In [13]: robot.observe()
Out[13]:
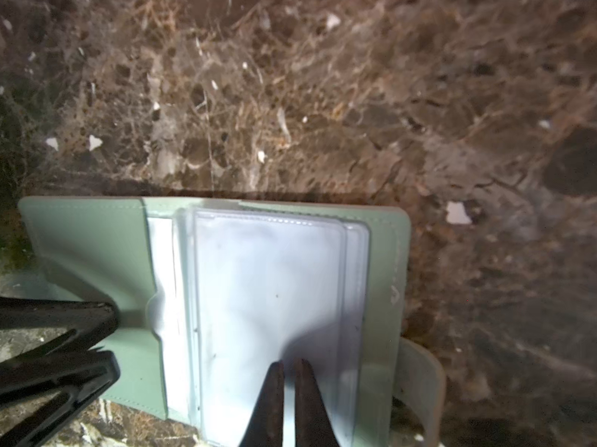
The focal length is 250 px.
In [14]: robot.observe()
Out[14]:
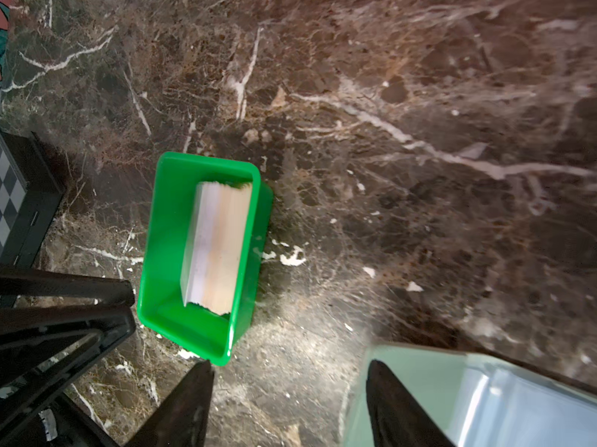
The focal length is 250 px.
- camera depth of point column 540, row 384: 135mm
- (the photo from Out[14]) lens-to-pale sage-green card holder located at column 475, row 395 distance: 143mm
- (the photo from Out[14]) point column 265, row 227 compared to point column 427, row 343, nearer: Point column 427, row 343
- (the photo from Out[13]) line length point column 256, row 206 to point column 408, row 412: 90mm
